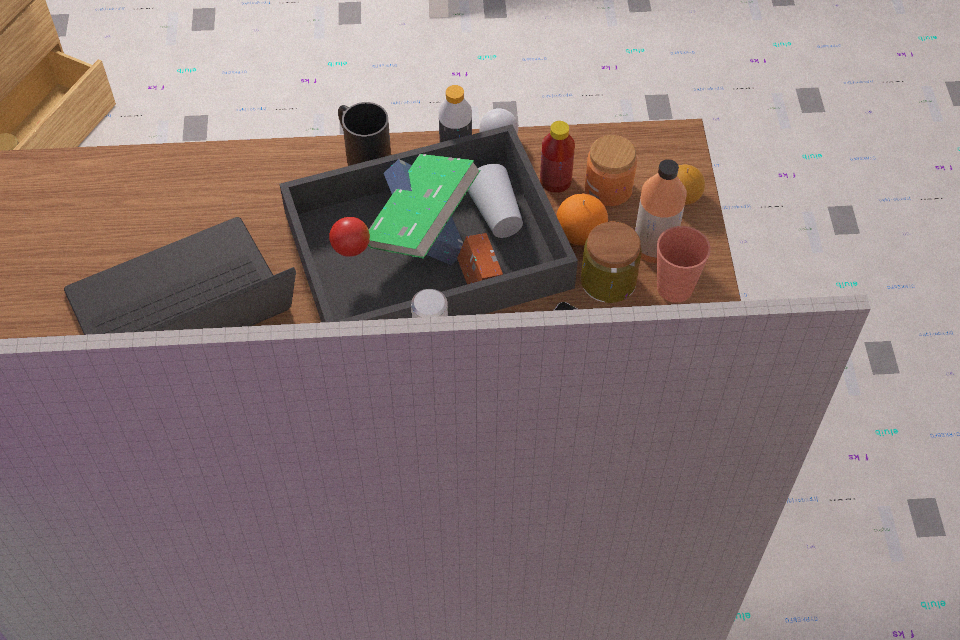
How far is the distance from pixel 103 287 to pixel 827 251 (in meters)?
1.72

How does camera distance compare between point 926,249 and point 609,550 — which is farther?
point 926,249

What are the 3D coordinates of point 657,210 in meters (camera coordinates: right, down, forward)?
(0.273, -0.168, 2.032)

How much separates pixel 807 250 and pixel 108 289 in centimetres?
167.3

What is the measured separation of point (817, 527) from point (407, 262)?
1.10 metres

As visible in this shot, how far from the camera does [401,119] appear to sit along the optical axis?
129.90 inches

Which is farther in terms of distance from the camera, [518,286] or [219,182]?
[219,182]

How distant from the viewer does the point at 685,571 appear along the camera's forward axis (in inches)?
83.43

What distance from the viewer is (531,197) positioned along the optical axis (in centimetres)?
216.9

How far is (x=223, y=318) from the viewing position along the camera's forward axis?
6.406ft

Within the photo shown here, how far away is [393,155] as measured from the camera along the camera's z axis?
216.8 cm

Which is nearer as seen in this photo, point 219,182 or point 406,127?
point 219,182

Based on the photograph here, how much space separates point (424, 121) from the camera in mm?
3296

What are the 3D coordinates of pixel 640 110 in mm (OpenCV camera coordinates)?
(403, -526, 3319)

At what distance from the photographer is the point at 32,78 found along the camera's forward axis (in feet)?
10.67

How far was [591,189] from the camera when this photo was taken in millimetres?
2187

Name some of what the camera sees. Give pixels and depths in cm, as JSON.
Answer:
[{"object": "jar", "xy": [611, 170], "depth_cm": 212.9}, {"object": "bottle", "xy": [557, 158], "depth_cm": 215.0}]

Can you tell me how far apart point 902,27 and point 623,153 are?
5.529ft
